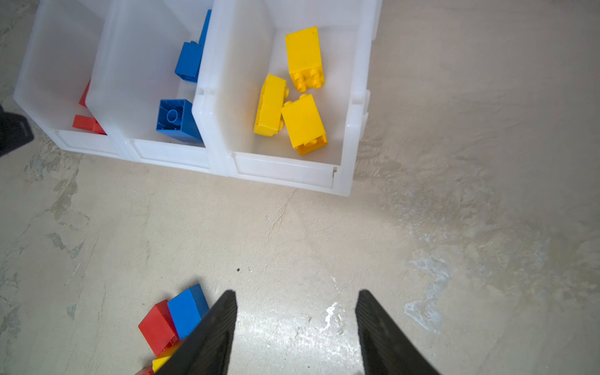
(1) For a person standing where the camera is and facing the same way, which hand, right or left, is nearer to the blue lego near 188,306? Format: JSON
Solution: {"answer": "left"}
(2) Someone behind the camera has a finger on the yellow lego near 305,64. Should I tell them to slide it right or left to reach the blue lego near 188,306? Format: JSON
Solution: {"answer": "left"}
